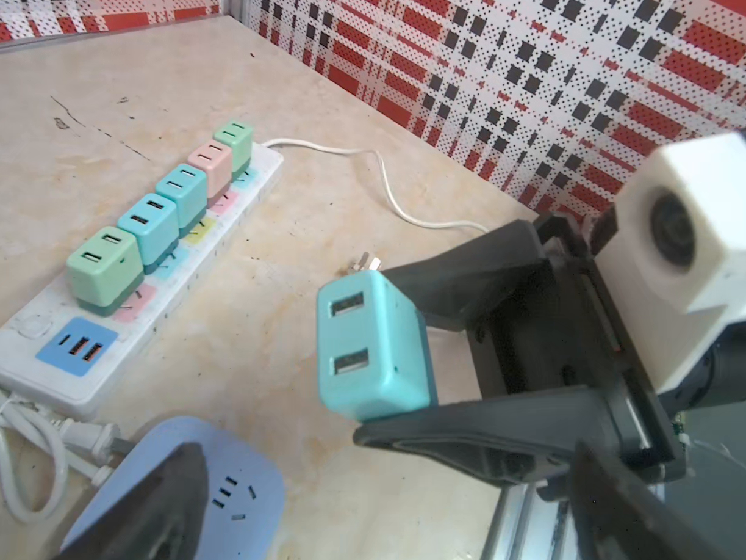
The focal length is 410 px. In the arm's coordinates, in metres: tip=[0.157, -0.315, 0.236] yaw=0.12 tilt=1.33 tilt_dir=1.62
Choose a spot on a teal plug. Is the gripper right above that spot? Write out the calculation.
Teal plug: pixel (374, 355)
Spot straight below the gripper: below the picture
Error right in the picture ~ -0.001 m
Error up in the picture ~ 0.031 m
Picture right, in the arm's axes = (cos(yaw), sin(yaw)) = (cos(0.12), sin(0.12)) = (0.993, 0.120)
Picture up, in the arm's axes = (-sin(yaw), cos(yaw)) = (-0.120, 0.993)
Move = error right * picture right + error up * picture up = -0.001 * (0.993, 0.120) + 0.031 * (-0.120, 0.993) = (-0.005, 0.031) m
Target = tip + move = (0.157, -0.315) + (-0.005, 0.031) = (0.152, -0.284) m
Length of the move = sqrt((-0.005)**2 + 0.031**2) = 0.031 m
Lined up (within 0.02 m)? 0.031 >= 0.02, so no
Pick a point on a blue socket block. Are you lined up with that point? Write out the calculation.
Blue socket block: pixel (230, 497)
Spot straight below the gripper: below the picture
Error right in the picture ~ -0.040 m
Error up in the picture ~ 0.052 m
Picture right, in the arm's axes = (cos(yaw), sin(yaw)) = (cos(0.12), sin(0.12)) = (0.993, 0.120)
Picture up, in the arm's axes = (-sin(yaw), cos(yaw)) = (-0.120, 0.993)
Move = error right * picture right + error up * picture up = -0.040 * (0.993, 0.120) + 0.052 * (-0.120, 0.993) = (-0.046, 0.047) m
Target = tip + move = (0.157, -0.315) + (-0.046, 0.047) = (0.111, -0.268) m
Length of the move = sqrt((-0.046)**2 + 0.047**2) = 0.066 m
Lined up (within 0.02 m)? 0.066 >= 0.02, so no
